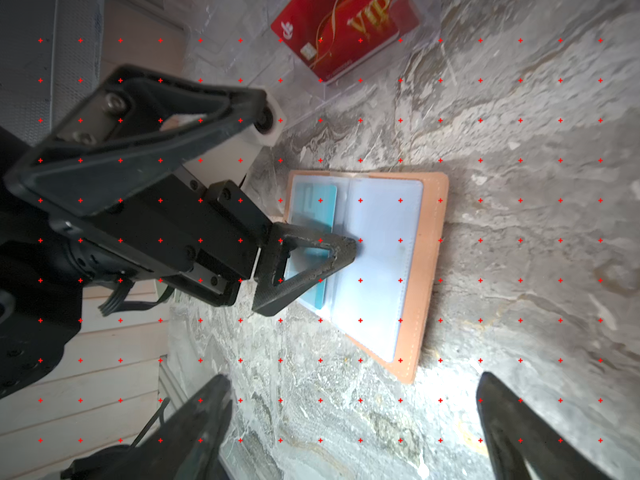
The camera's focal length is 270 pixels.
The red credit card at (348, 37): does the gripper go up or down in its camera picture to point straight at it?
up
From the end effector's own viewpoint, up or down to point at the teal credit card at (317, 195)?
up
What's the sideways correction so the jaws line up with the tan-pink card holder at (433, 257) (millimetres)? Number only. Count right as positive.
43
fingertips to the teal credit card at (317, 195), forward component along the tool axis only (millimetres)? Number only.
136
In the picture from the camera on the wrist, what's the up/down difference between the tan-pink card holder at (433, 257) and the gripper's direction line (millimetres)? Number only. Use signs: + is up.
17
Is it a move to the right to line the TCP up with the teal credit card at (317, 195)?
Nope
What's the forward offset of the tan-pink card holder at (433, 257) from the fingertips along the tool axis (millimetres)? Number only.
55
